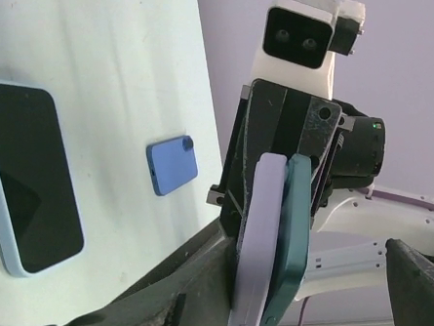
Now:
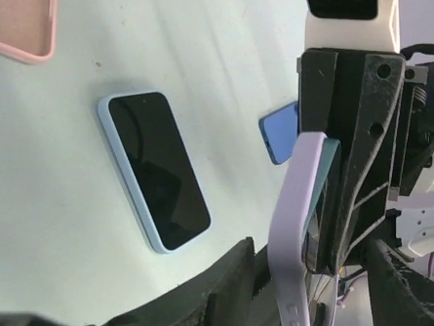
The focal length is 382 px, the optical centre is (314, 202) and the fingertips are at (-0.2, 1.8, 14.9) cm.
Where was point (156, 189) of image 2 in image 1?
[25, 198]
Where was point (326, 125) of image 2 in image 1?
[269, 150]
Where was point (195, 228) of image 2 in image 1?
[63, 251]
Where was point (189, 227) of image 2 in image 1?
[55, 249]
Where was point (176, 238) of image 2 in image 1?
[38, 260]
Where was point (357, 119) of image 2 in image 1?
[297, 150]
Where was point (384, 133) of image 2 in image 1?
[319, 166]
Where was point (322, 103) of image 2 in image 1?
[267, 130]
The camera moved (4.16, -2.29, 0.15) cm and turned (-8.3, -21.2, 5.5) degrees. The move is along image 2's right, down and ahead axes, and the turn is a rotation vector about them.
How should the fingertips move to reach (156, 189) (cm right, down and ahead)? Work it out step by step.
In image 1: (25, 198)
Lens distortion: small
Without the rotation = (25, 198) rotated by (8.3, 21.2, -5.5) degrees = (202, 164)
Shift in x = 202 − 156 = 46 px
Pixels from centre = 202 − 314 = -112 px
Depth = (focal length × move right − pixels from centre × move ahead) / shift = (382 × 4.16 − (-112) × 0.15) / 46 = (1589.12 − (-16.8)) / 46 = 1605.92 / 46 = 34.9 cm
Right of the camera ≈ -14.6 cm
Down from the camera ≈ -1.1 cm
From the fingertips = (right, down, depth) − fingertips = (-14.6, -1.1, 34.9) − (-0.2, 1.8, 14.9) = (-14.4, -2.9, 20.0) cm
Between the fingers? no
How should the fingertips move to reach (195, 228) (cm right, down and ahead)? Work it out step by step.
In image 1: (63, 251)
Lens distortion: small
Without the rotation = (63, 251) rotated by (8.3, 21.2, -5.5) degrees = (236, 206)
Shift in x = 236 − 195 = 41 px
Pixels from centre = 236 − 314 = -78 px
Depth = (focal length × move right − pixels from centre × move ahead) / shift = (382 × 4.16 − (-78) × 0.15) / 41 = (1589.12 − (-11.7)) / 41 = 1600.82 / 41 = 39.0 cm
Right of the camera = (x − centre x) × depth / focal length = (195 − 314) × 39.0 / 382 = -12.1 cm
Down from the camera = (y − centre y) × depth / focal length = (228 − 202) × 39.0 / 382 = 2.7 cm
From the fingertips = (right, down, depth) − fingertips = (-12.1, 2.7, 39.0) − (-0.2, 1.8, 14.9) = (-11.9, 0.9, 24.1) cm
Between the fingers? no
